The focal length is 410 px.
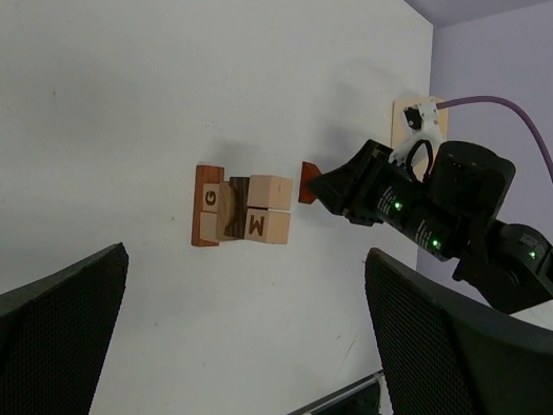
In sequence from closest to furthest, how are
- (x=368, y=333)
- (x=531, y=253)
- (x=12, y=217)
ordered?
(x=12, y=217)
(x=531, y=253)
(x=368, y=333)

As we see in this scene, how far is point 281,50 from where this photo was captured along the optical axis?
0.539 meters

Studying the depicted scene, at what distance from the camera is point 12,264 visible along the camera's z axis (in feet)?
1.070

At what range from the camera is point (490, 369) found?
0.068m

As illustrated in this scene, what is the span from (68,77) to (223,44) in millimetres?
186

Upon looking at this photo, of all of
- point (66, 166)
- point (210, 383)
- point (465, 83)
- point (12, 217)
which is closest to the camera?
point (12, 217)

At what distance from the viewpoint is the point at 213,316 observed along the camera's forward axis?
486mm

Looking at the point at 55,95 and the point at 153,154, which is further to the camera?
the point at 153,154

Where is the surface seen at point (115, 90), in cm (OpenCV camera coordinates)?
(-15.2, -11.1, 37.9)

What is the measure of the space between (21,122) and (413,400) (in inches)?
13.69

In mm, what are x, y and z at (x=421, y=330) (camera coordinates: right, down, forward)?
(33, 28, 96)

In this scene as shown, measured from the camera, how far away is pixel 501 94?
0.808m

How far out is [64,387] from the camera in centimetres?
10.1

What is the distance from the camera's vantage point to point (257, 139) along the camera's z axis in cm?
51.8

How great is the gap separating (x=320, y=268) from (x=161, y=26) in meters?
0.398

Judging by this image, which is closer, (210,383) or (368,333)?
(210,383)

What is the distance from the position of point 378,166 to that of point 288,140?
0.457 feet

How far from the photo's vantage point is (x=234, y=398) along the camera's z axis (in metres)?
0.520

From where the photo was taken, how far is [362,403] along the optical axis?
717mm

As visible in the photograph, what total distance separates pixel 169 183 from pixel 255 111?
0.153 m

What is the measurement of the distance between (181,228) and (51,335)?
35.4cm

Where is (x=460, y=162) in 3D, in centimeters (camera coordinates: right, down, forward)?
(17.3, -4.2, 39.2)

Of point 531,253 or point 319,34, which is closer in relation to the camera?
point 531,253
